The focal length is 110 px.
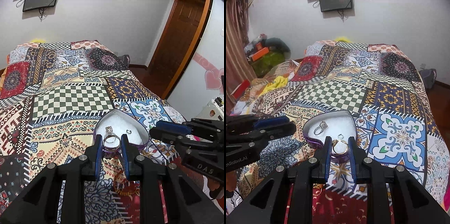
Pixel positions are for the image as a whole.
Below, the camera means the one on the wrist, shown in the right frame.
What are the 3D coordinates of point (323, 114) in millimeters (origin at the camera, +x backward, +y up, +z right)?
(-217, -5, -30)

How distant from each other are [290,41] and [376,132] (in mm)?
1845

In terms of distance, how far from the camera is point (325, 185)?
0.455 feet

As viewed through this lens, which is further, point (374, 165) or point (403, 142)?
point (403, 142)

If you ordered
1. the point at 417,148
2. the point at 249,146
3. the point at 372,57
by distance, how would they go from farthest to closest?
the point at 372,57 → the point at 417,148 → the point at 249,146

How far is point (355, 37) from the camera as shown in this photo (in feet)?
3.800

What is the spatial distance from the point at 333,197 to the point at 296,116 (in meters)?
0.219

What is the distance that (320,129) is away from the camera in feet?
0.643

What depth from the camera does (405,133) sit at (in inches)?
7.74

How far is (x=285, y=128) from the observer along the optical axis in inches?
5.02

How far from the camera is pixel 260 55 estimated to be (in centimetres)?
108.4

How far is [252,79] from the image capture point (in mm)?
1361

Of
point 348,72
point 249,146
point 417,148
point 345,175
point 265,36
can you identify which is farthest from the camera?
point 265,36

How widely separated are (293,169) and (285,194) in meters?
0.022

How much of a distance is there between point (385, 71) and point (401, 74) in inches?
3.65

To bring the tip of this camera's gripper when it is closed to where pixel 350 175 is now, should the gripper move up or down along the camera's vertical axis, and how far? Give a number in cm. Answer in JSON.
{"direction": "down", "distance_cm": 6.4}

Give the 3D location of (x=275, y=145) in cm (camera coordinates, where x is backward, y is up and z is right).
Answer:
(-21.4, -7.9, -14.9)

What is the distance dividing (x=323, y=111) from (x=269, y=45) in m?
1.671

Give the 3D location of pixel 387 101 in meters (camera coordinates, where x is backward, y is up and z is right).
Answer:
(-0.272, 0.030, 0.135)

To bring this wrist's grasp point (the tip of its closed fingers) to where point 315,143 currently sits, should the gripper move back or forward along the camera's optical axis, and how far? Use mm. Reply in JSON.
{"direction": "forward", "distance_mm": 51}

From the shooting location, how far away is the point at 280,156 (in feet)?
0.609

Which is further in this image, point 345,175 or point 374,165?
point 345,175

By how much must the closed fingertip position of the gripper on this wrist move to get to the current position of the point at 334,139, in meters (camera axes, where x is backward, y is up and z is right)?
(-0.056, -0.010, -0.007)

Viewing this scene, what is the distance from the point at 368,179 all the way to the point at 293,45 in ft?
6.224

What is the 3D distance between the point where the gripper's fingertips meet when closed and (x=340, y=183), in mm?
74

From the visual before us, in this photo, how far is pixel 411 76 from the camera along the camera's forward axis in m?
0.466

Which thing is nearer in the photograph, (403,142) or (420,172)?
(420,172)
